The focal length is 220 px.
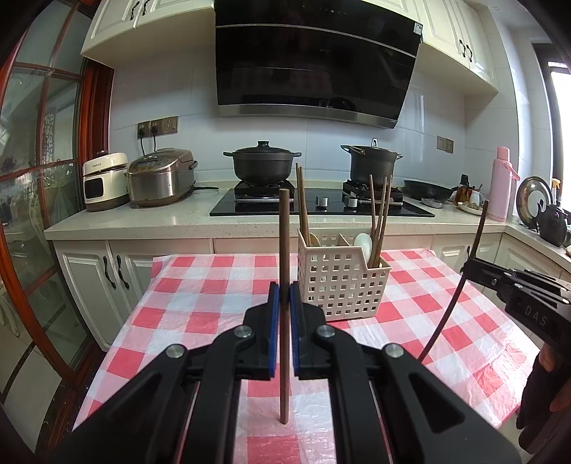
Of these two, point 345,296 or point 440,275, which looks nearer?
point 345,296

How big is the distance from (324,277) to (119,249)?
0.647 m

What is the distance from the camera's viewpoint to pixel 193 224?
1.819 feet

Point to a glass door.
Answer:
(39, 214)

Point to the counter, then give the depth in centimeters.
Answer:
(143, 221), 57.5 centimeters

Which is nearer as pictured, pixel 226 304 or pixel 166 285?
pixel 226 304

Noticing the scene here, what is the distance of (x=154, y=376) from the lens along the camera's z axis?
48 mm

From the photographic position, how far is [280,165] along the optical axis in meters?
0.759

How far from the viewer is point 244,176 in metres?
0.771

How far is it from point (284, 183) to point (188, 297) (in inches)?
21.20

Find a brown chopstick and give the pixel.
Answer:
(284, 250)

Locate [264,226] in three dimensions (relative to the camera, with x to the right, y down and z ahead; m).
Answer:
(-0.053, -0.023, 0.567)

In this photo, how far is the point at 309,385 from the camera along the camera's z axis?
24.0 cm

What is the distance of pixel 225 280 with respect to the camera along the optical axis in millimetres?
481

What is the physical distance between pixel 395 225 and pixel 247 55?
2.838 feet

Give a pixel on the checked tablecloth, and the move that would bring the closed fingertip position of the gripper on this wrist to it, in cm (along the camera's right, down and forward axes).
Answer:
(200, 296), offset (-17.3, 9.2, 28.7)

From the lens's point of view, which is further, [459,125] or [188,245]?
[459,125]

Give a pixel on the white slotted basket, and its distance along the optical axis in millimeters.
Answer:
(343, 282), 325 millimeters

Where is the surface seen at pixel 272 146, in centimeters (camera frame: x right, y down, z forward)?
(-6.2, -45.1, 105.7)

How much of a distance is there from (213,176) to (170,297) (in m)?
0.814

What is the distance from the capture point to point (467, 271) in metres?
0.147

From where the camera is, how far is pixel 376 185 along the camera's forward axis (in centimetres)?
80.7

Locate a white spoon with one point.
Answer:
[364,243]
